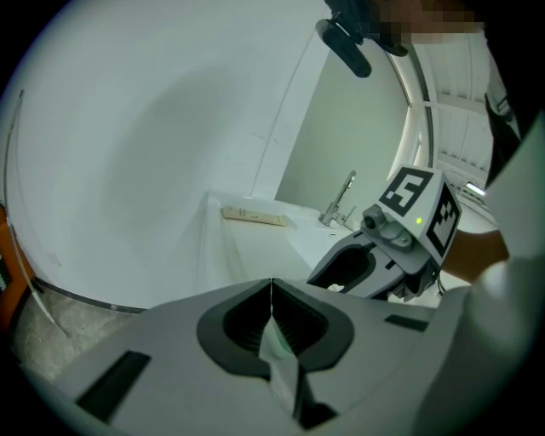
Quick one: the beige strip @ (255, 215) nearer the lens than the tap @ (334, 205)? Yes
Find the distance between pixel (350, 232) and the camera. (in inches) 24.0 inches
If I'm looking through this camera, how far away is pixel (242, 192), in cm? 40.4 centimetres
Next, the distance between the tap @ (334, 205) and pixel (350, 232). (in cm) 20.3 centimetres
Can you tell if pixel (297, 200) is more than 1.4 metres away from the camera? No
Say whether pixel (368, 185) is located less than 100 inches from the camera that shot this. Yes
